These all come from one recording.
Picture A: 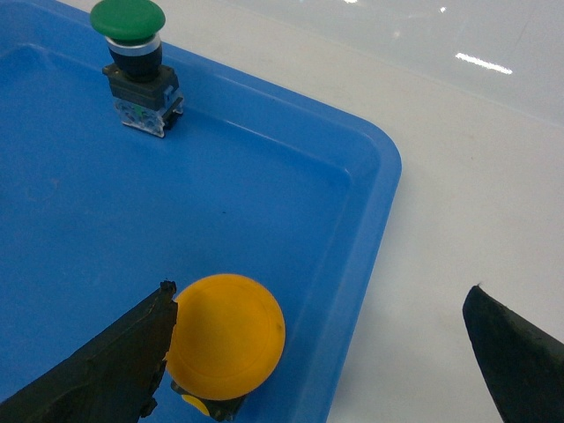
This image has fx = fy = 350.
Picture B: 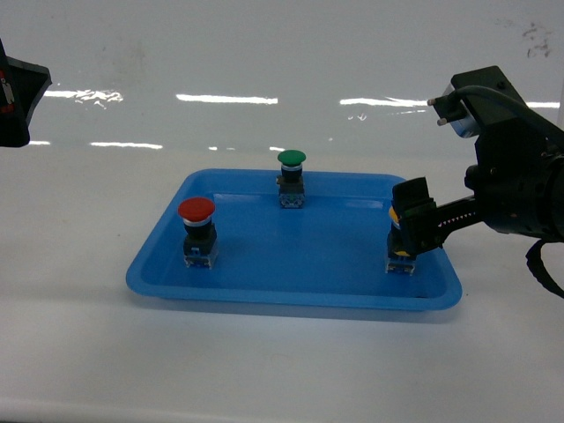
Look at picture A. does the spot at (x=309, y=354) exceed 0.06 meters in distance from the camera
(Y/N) Y.
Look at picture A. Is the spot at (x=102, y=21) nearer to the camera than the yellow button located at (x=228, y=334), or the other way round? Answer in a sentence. Between the yellow button located at (x=228, y=334) and the spot at (x=102, y=21), the one closer to the camera is the yellow button located at (x=228, y=334).
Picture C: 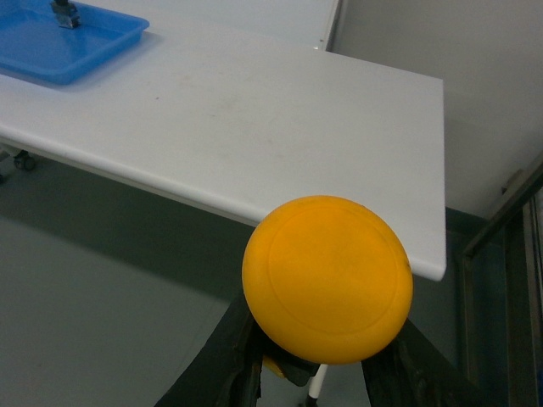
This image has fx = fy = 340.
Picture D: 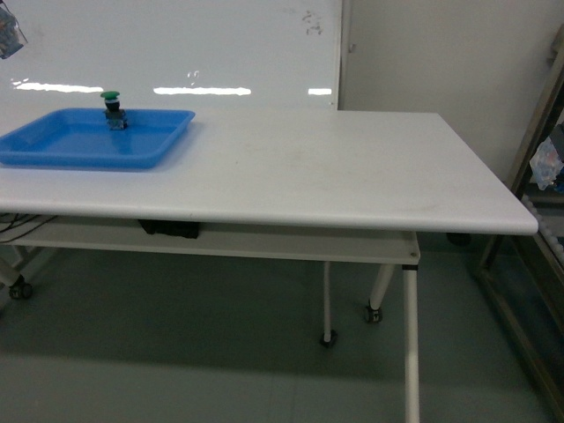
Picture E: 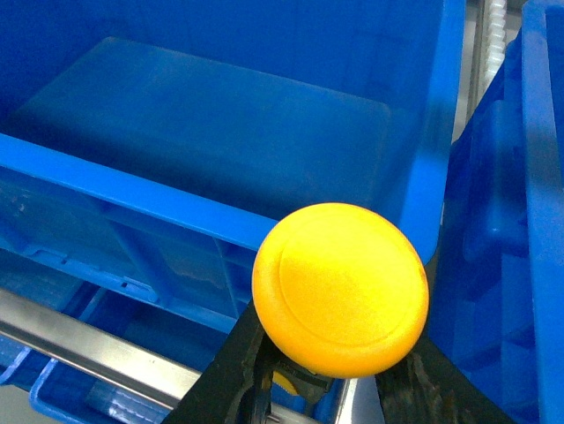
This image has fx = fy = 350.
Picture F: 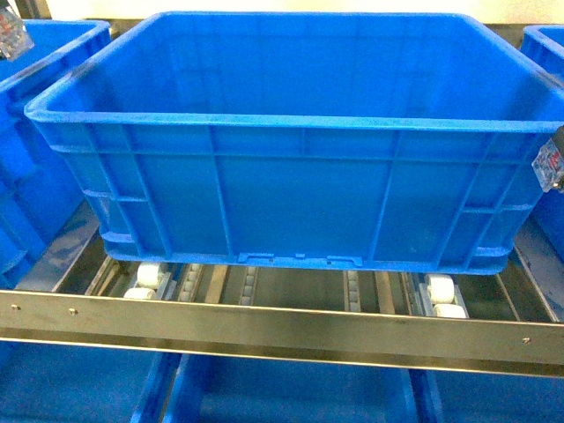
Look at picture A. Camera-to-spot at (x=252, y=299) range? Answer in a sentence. As far as I can tell, the spot at (x=252, y=299) is 0.113 meters from the camera.
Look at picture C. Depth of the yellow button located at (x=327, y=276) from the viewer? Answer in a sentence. The camera is separated from the yellow button located at (x=327, y=276) by 0.071 meters.
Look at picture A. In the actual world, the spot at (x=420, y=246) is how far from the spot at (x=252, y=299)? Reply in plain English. Straight-line distance, the spot at (x=420, y=246) to the spot at (x=252, y=299): 0.150 meters.
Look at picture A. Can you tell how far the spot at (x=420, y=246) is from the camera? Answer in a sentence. The distance between the lens and the spot at (x=420, y=246) is 0.228 meters.
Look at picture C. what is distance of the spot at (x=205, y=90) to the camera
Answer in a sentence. Relative to the camera, the spot at (x=205, y=90) sits at a depth of 0.573 meters.
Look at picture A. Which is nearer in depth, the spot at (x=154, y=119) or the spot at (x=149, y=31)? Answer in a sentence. In the depth comparison of the spot at (x=154, y=119) and the spot at (x=149, y=31), the closer one is the spot at (x=149, y=31).
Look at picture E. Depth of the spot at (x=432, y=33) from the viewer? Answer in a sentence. The spot at (x=432, y=33) lies at roughly 0.254 meters from the camera.
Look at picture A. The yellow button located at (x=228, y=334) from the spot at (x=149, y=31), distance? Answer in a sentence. The 3D distance between the yellow button located at (x=228, y=334) and the spot at (x=149, y=31) comes to 0.165 meters.
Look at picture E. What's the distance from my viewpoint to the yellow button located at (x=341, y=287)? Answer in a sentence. The estimated depth of the yellow button located at (x=341, y=287) from the camera is 0.070 meters.
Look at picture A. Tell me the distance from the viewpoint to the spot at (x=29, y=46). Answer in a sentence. The estimated depth of the spot at (x=29, y=46) from the camera is 0.275 meters.
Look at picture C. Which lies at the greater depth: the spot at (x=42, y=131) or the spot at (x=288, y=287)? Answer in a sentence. Seen from the camera, of the spot at (x=42, y=131) and the spot at (x=288, y=287) the further one is the spot at (x=42, y=131).
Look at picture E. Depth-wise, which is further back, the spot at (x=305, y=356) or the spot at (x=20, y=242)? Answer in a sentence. Out of the spot at (x=305, y=356) and the spot at (x=20, y=242), the one further from the camera is the spot at (x=20, y=242).
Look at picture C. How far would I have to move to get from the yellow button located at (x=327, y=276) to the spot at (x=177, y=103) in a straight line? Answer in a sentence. As the crow flies, the yellow button located at (x=327, y=276) to the spot at (x=177, y=103) is 0.532 meters.
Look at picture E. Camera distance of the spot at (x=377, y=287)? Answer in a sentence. In camera coordinates, the spot at (x=377, y=287) has a depth of 0.070 meters.
